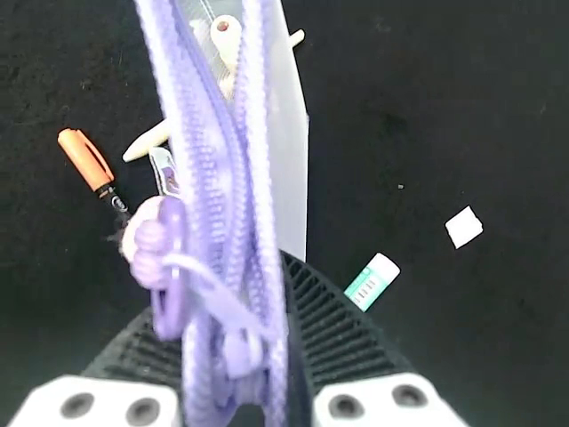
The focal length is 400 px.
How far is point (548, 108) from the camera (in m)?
0.300
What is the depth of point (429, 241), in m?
0.295
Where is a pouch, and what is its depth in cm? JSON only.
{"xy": [239, 168], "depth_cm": 10.2}
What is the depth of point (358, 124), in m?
0.286
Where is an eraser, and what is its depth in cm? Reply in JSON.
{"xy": [372, 281], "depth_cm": 28.2}
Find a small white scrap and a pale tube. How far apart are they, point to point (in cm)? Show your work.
Small white scrap: at (462, 226), depth ≈ 29.7 cm
Pale tube: at (148, 140), depth ≈ 26.5 cm
Offset across the image ≈ 22.9 cm
Depth offset = 29.7 - 26.5 = 3.2 cm
Total distance = sqrt(offset across the image^2 + depth offset^2) = sqrt(22.9^2 + 3.2^2) = 23.1 cm
